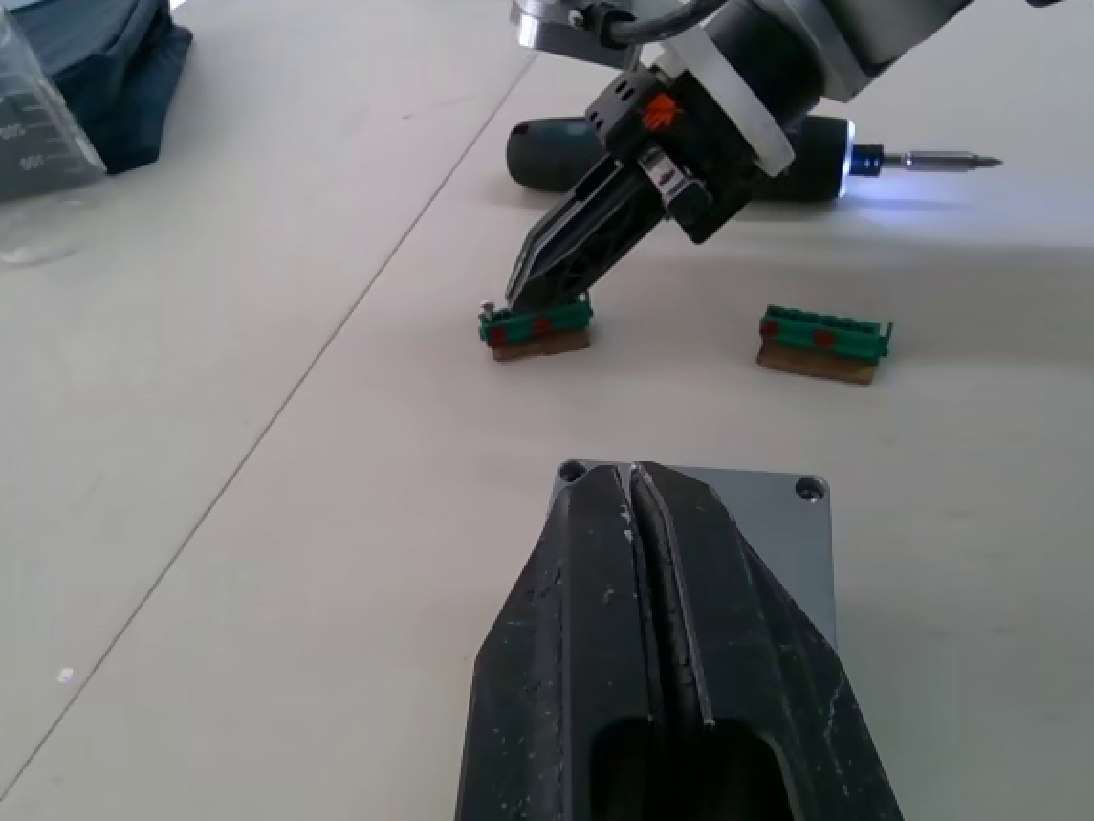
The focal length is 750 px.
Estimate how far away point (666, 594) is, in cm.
6.7
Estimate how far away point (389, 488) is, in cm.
27.3
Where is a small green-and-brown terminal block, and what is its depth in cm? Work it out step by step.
Position in the image: (555, 330)
Opposite edges: (479, 332), (587, 324)
Apparent span = √((587 - 479)² + (332 - 324)²) = 108 px
Actual span ≈ 4.4 cm
Distance from the camera = focal length × actual span / apparent span = 750 × 4.4 / 108 = 30.6 cm
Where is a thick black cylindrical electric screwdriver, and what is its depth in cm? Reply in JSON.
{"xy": [549, 152], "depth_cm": 36.6}
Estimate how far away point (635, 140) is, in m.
0.26
